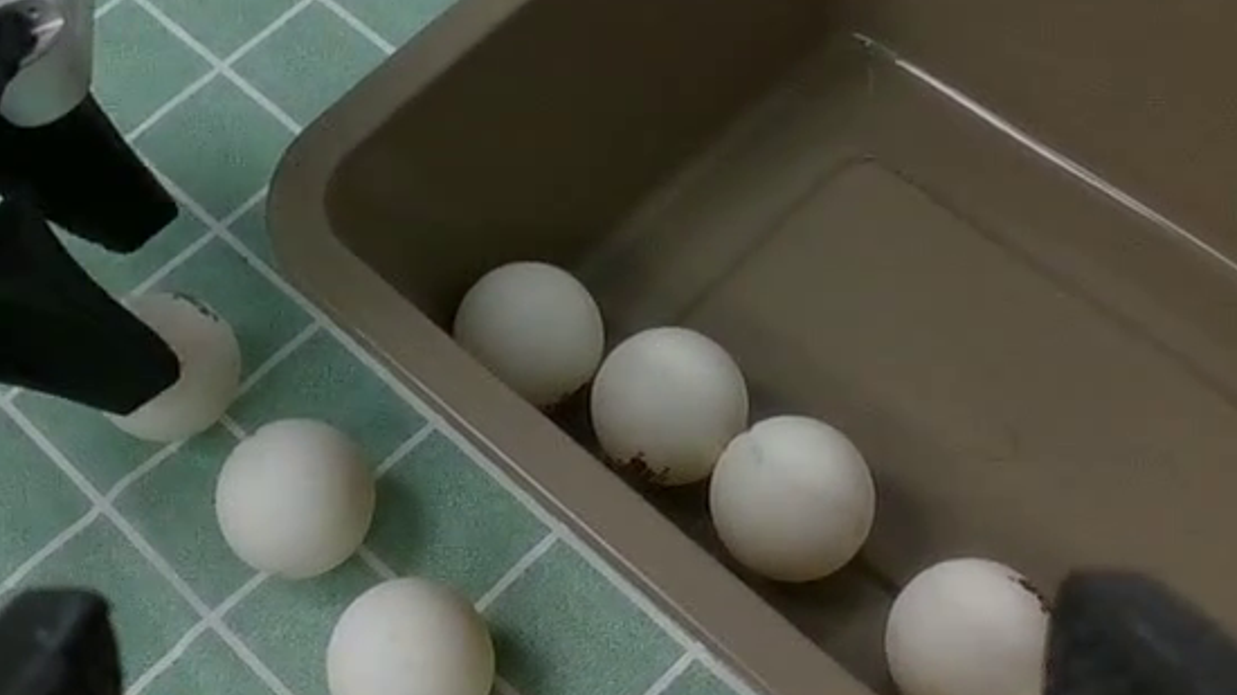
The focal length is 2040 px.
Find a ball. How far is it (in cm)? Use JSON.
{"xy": [788, 473], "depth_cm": 50.4}
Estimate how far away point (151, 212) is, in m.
0.544
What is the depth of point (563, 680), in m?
0.515
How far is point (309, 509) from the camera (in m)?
0.520
